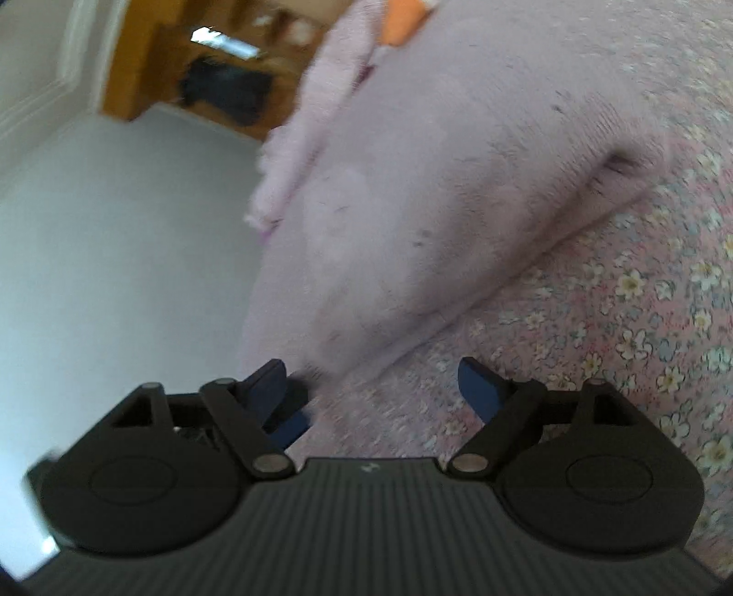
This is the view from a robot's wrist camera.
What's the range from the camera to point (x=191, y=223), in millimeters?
roughly 2315 millimeters
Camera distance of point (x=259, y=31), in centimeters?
roughly 237.0 centimeters
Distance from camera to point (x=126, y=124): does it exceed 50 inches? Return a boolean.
true
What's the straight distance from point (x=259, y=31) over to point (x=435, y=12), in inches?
roughly 113.0 inches
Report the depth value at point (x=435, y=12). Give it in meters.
roughly 0.481 meters
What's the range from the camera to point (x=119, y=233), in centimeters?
roughly 188.7 centimeters
